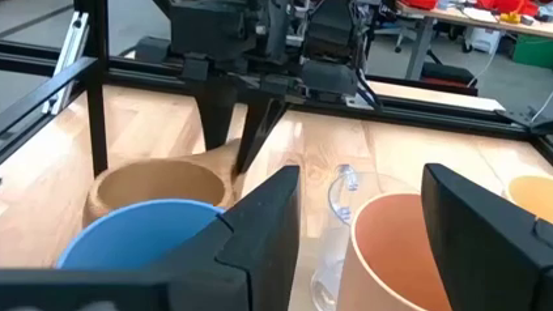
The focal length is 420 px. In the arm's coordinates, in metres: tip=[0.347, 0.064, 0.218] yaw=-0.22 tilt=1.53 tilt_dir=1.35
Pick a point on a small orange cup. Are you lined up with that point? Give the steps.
Small orange cup: pixel (403, 251)
Going straight down, the gripper lands: below the image
Offset right in the image ≈ 0.047 m
Offset up in the image ≈ 0.080 m
Image right, in the arm's axes = (cos(yaw), sin(yaw)) = (cos(-0.22), sin(-0.22)) = (0.976, -0.218)
Image up, in the arm's axes = (-sin(yaw), cos(yaw)) = (0.218, 0.976)
Move = offset right × image right + offset up × image up = 0.047 × (0.976, -0.218) + 0.080 × (0.218, 0.976) = (0.063, 0.068) m
New position = tip + move = (0.347, 0.064) + (0.063, 0.068) = (0.410, 0.132) m
Distance to move = √(0.063² + 0.068²) = 0.093 m
Lined up (within 0.02 m)? 0.093 ≥ 0.02, so no
